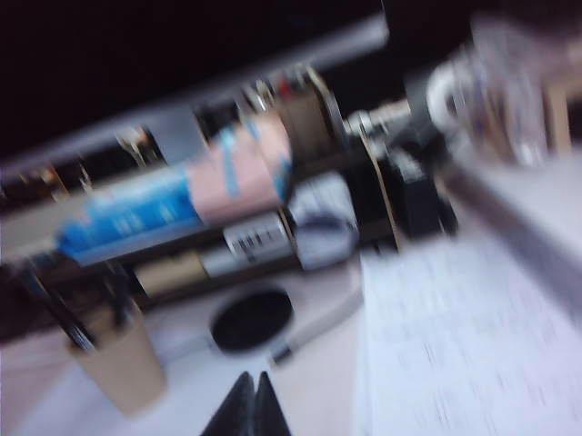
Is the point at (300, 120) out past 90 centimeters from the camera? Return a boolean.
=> false
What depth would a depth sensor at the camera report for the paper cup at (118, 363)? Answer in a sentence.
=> I'd say 39.3 centimeters.
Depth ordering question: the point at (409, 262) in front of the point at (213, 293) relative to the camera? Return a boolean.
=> true
